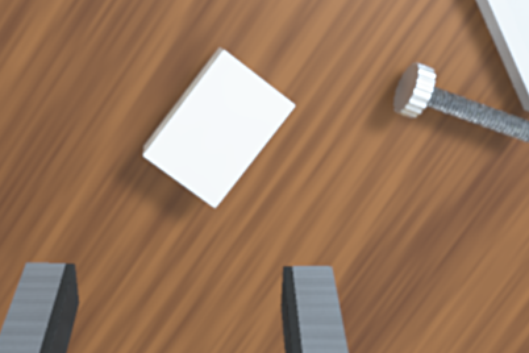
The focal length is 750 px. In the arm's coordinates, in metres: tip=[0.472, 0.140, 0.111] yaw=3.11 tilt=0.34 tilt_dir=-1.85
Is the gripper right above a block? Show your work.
Block: pixel (217, 128)
Where the gripper would land: (171, 180)
Gap right in the image: about 0.016 m
Gap up in the image: about 0.023 m
Image right, in the arm's axes = (cos(yaw), sin(yaw)) = (cos(3.11), sin(3.11)) = (-1.000, 0.032)
Image up, in the arm's axes = (-sin(yaw), cos(yaw)) = (-0.032, -1.000)
Move = gap right * image right + gap up * image up = 0.016 * (-1.000, 0.032) + 0.023 * (-0.032, -1.000) = (-0.017, -0.022) m
Target = tip + move = (0.472, 0.140) + (-0.017, -0.022) = (0.455, 0.118) m
Distance to move = sqrt((-0.017)^2 + (-0.022)^2) = 0.028 m
Lined up (within 0.02 m)? 0.028 >= 0.02, so no
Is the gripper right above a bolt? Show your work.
Bolt: pixel (457, 106)
Where the gripper would land: (171, 180)
Gap right in the image: about 0.102 m
Gap up in the image: about 0.029 m
Image right, in the arm's axes = (cos(yaw), sin(yaw)) = (cos(3.11), sin(3.11)) = (-1.000, 0.032)
Image up, in the arm's axes = (-sin(yaw), cos(yaw)) = (-0.032, -1.000)
Move = gap right * image right + gap up * image up = 0.102 * (-1.000, 0.032) + 0.029 * (-0.032, -1.000) = (-0.103, -0.026) m
Target = tip + move = (0.472, 0.140) + (-0.103, -0.026) = (0.369, 0.114) m
Distance to move = sqrt((-0.103)^2 + (-0.026)^2) = 0.106 m
Lined up (within 0.02 m)? 0.106 >= 0.02, so no
